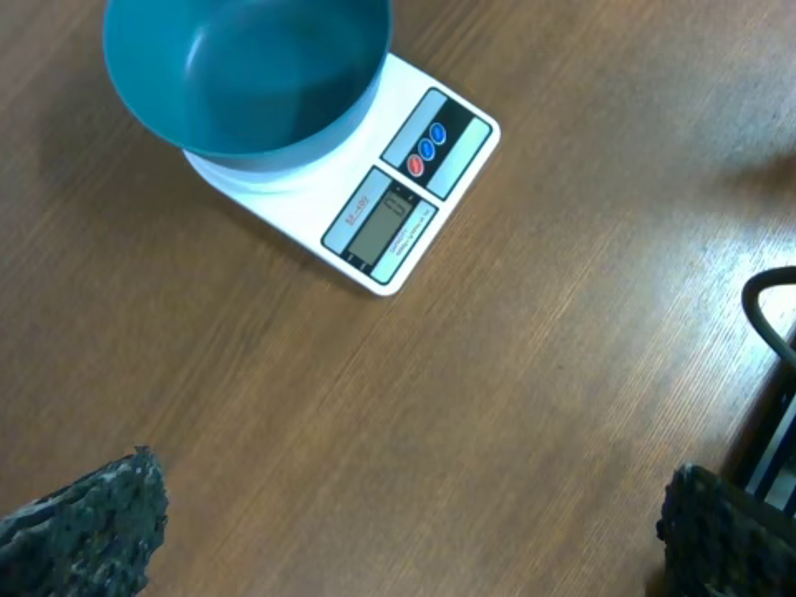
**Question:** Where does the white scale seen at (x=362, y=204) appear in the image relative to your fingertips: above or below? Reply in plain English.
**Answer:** In the image, the white scale seen at (x=362, y=204) is above the fingertips.

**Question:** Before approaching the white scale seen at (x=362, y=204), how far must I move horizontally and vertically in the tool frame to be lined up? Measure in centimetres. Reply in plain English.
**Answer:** In the tool frame, pointing the fingers straight at the white scale seen at (x=362, y=204) calls for a shift of 4.3 centimeters left and 3.4 centimeters down.

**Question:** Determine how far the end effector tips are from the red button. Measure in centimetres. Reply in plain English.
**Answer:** Something like 31.4 centimeters.

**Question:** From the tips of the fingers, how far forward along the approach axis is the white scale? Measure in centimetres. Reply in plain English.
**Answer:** 29.6 centimeters more.

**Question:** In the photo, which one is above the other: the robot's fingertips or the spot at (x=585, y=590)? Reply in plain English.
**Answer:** The robot's fingertips appear above the spot at (x=585, y=590) in the photo.

